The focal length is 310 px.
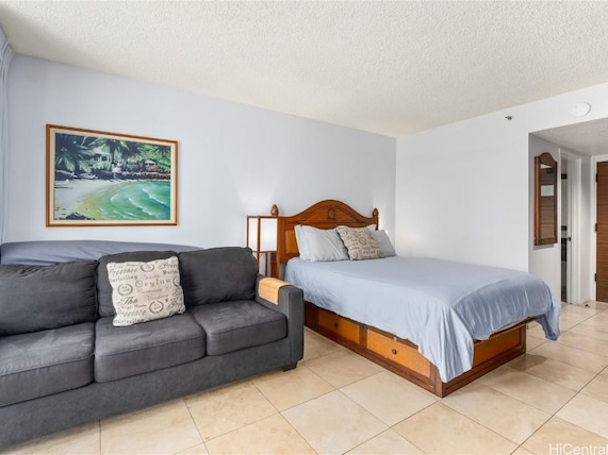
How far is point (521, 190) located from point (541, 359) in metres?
1.77

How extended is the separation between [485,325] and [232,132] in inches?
115

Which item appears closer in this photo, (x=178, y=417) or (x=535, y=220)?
(x=178, y=417)

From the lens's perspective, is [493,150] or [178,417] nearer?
[178,417]

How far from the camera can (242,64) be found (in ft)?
8.49

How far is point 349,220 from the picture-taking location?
171 inches

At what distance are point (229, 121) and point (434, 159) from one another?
2808 mm

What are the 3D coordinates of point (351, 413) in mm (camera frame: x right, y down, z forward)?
(293, 1145, 1949)

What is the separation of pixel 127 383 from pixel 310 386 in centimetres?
118

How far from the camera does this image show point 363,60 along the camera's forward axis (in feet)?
8.28

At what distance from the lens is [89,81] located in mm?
2664

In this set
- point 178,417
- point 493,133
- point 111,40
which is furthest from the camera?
point 493,133

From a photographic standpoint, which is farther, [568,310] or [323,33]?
[568,310]

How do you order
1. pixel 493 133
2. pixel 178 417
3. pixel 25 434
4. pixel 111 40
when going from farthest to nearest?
1. pixel 493 133
2. pixel 111 40
3. pixel 178 417
4. pixel 25 434

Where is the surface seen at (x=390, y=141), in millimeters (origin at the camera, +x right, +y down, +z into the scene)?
(1324, -1324, 4892)

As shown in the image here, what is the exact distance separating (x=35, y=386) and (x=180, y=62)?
240cm

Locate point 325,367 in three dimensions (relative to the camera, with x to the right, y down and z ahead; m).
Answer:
(0.17, 1.12, 2.53)

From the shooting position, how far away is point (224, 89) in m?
3.10

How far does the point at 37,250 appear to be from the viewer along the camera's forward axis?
2.32 meters

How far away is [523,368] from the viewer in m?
2.55

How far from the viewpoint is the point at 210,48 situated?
2349 millimetres

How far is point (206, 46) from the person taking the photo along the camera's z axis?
232 cm

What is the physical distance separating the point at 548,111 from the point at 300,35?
277 cm
